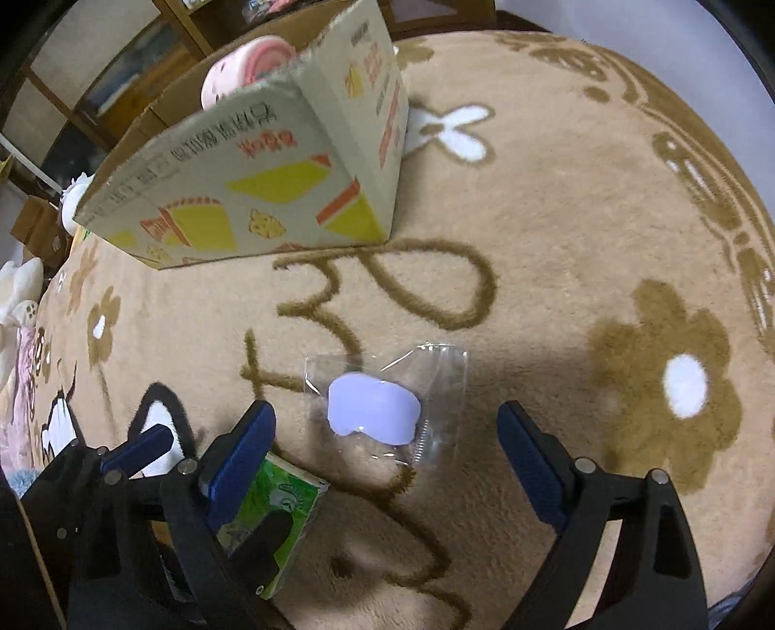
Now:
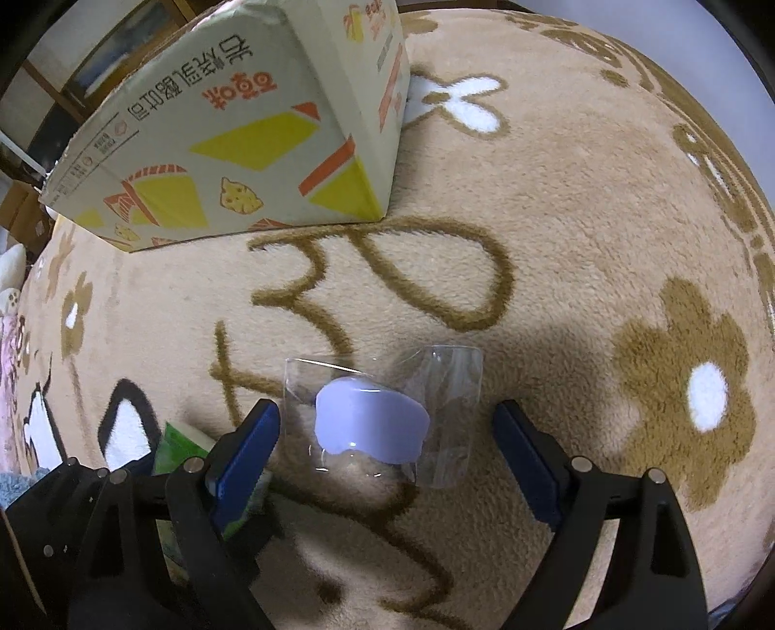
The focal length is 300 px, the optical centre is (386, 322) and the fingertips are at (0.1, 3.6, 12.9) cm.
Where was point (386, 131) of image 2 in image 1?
[386, 166]
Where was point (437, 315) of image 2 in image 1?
[431, 319]
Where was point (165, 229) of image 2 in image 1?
[196, 250]
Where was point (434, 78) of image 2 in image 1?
[430, 109]
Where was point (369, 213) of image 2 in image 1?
[374, 237]
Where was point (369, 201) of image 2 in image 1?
[374, 228]
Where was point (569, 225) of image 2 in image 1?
[546, 239]
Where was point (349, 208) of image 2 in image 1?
[357, 234]
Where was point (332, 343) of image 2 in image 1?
[345, 345]
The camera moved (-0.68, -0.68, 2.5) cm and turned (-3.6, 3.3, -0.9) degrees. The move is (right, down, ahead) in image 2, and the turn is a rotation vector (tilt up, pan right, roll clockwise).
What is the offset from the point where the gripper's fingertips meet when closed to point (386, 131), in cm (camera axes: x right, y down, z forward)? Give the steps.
In image 1: (386, 166)
Lens distortion: large, but it mostly cancels out here
Without the rotation = (386, 166) rotated by (3.6, -3.3, 0.9) degrees = (371, 141)
Disparity in x = 371 - 386 = -15 px
Pixels from centre = 371 - 386 = -15 px
Depth = (focal length · move right - pixels from centre · move ahead) / disparity = (300 · (-0.68) - (-15) · 2.5) / (-15) = (-204 - (-37.5)) / (-15) = -166.5 / (-15) = 11.1 cm
Right of the camera ≈ 0.0 cm
Down from the camera ≈ -8.3 cm
Offset = (right, down, depth) - fingertips = (0.0, -8.3, 11.1) - (0.1, 3.6, 12.9) = (-0.1, -11.9, -1.8) cm
Is that point where the fingertips would close? no
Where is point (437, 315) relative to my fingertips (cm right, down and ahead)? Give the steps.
In image 1: (431, 319)
Lens distortion: small
Without the rotation = (431, 319) rotated by (3.6, -3.3, 0.9) degrees = (414, 301)
Disparity in x = 414 - 437 = -23 px
Pixels from centre = 414 - 386 = 28 px
Depth = (focal length · move right - pixels from centre · move ahead) / disparity = (300 · (-0.68) - 28 · 2.5) / (-23) = (-204 - 70) / (-23) = -274 / (-23) = 11.9 cm
Right of the camera = (x - centre x) · depth / focal length = (437 - 386) · 11.9 / 300 = 2.0 cm
Down from the camera = (y - centre y) · depth / focal length = (315 - 322) · 11.9 / 300 = -0.3 cm
Offset = (right, down, depth) - fingertips = (2.0, -0.3, 11.9) - (0.1, 3.6, 12.9) = (1.9, -3.9, -1.0) cm
Is that point where the fingertips would close? no
